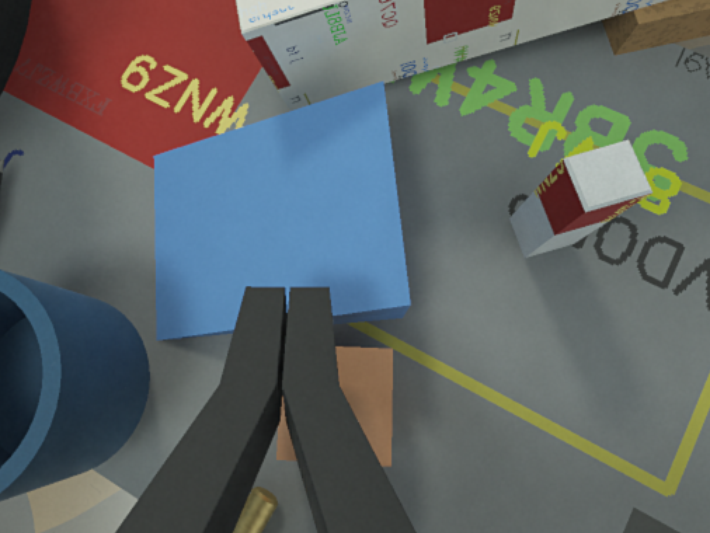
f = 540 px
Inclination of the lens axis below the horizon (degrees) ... 78°
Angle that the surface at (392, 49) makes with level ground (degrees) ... 90°
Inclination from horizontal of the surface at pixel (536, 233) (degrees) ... 90°
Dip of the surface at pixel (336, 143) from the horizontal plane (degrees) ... 22°
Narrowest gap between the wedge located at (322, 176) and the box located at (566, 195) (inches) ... 1.5 inches
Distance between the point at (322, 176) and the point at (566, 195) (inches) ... 2.7 inches
